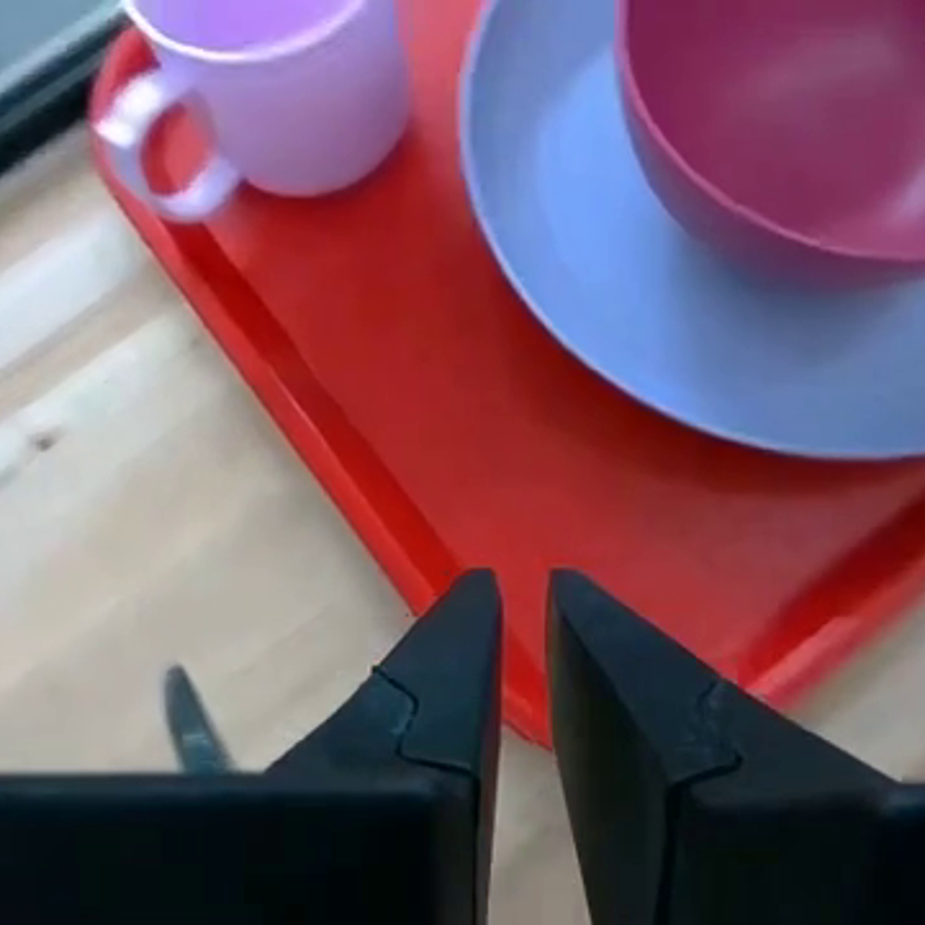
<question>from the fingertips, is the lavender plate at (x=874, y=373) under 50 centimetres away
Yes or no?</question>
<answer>Yes</answer>
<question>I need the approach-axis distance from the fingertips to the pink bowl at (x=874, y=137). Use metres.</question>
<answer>Around 0.221 metres</answer>
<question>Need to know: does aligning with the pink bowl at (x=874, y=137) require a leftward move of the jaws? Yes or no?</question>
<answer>No</answer>
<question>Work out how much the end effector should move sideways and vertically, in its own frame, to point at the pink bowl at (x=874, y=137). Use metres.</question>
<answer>0.138 metres to the right / 0.066 metres up</answer>
